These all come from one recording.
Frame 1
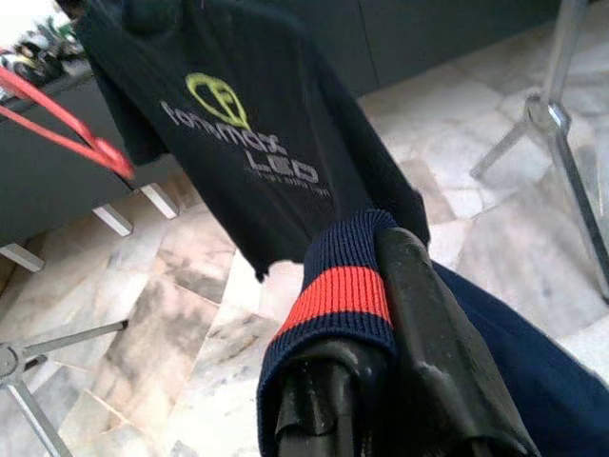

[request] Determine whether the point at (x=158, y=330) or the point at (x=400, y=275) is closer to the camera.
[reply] the point at (x=400, y=275)
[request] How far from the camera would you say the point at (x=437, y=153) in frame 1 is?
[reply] 107.8 cm
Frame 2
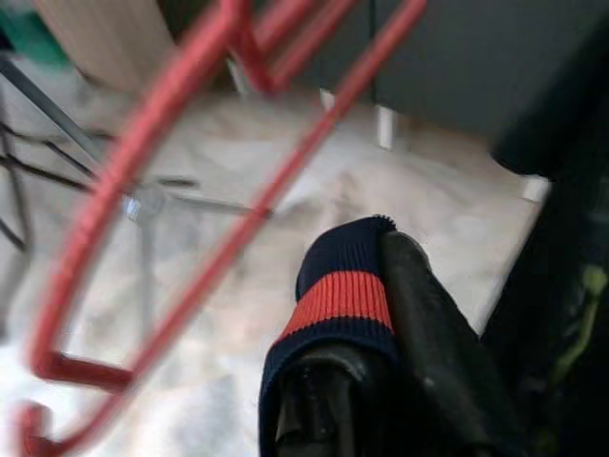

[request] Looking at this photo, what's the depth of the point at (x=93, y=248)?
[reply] 8.4 cm
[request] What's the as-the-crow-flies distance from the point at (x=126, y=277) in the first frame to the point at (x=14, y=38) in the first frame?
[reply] 78.0 cm
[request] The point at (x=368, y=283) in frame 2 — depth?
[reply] 6.8 cm
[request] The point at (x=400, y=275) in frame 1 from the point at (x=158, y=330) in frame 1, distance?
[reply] 108.6 cm
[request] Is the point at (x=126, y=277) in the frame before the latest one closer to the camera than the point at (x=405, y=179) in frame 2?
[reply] no
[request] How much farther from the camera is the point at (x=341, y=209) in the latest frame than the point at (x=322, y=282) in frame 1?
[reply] 90.0 cm
